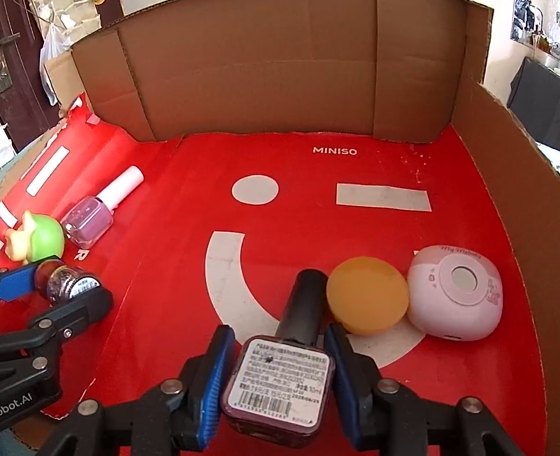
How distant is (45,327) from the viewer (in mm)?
91

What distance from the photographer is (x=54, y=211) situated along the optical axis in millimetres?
187

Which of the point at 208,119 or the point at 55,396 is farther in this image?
the point at 208,119

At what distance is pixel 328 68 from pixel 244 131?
9.5 cm

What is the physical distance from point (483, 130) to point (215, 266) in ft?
0.617

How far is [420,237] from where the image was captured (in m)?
0.161

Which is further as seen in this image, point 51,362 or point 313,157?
point 313,157

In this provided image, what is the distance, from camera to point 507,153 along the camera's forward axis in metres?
0.120

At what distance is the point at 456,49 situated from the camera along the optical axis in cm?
15.5

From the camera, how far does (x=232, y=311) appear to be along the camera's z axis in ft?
0.447

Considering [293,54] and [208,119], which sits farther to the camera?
[208,119]

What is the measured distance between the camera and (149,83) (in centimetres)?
22.5

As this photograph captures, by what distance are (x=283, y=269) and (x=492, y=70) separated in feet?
0.659

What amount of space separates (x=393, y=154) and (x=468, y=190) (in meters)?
0.071

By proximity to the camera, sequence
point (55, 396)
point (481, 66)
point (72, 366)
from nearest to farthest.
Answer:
point (55, 396) < point (72, 366) < point (481, 66)

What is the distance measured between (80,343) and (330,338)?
13.7 cm

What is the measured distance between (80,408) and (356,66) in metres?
0.247

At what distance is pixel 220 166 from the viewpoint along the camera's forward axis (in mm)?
222

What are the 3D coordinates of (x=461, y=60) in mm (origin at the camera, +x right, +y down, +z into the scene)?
(134, -130, 160)

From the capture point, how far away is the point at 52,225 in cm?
15.5

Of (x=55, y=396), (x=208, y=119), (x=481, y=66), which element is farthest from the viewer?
(x=208, y=119)

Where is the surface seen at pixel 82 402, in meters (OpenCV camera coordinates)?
(-0.058, 0.049, 0.058)

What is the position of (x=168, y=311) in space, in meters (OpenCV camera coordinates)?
(-0.058, 0.042, 0.139)
